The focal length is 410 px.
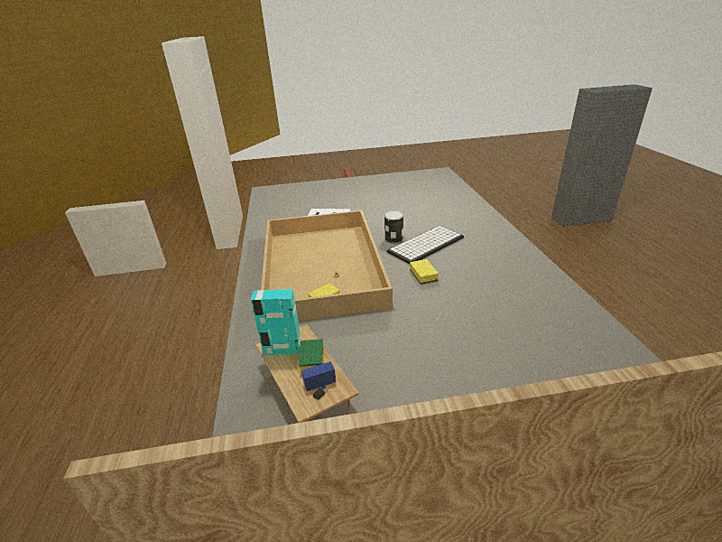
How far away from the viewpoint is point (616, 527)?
722mm

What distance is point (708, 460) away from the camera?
25.45 inches

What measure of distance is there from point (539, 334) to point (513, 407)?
2.455 feet

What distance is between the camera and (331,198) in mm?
2088

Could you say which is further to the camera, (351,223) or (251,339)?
(351,223)

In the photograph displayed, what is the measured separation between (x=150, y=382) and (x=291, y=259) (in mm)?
1292

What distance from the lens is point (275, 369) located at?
1012mm

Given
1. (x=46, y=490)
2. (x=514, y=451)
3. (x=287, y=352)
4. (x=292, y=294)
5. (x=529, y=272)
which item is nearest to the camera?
(x=514, y=451)

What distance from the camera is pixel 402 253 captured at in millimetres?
1555

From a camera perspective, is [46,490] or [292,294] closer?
[292,294]

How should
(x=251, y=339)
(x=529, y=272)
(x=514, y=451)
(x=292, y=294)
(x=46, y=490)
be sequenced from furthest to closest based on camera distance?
(x=46, y=490)
(x=529, y=272)
(x=251, y=339)
(x=292, y=294)
(x=514, y=451)

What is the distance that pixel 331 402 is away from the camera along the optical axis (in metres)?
0.92

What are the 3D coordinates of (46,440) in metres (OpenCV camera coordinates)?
(-1.500, 0.807, 1.976)

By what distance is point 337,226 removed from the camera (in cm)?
177.8

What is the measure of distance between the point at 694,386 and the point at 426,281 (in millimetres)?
903

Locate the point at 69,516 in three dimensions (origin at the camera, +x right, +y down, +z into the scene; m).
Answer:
(-1.170, 0.985, 1.666)

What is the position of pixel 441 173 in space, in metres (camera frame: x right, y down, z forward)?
(0.451, -0.542, 2.313)

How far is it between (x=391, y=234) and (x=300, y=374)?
799 mm

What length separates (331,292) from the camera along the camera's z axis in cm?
134.1

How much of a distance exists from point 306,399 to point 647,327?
2.37 meters

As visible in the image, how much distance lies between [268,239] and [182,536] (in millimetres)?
1168

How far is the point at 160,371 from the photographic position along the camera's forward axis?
2326mm
